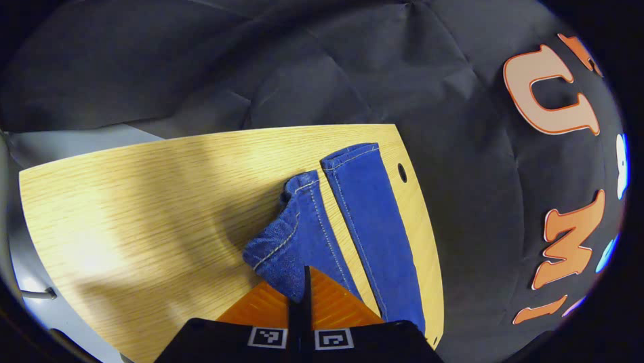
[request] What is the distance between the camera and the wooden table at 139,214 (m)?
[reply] The depth is 0.115 m.
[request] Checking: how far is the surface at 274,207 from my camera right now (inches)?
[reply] 8.5 in, roughly.
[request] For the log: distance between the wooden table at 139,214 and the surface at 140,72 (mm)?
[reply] I get 662 mm.
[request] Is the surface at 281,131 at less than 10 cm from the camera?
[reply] Nope.
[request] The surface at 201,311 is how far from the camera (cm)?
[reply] Maybe 12.2 cm.
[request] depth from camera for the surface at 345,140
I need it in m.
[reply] 0.375 m from the camera.
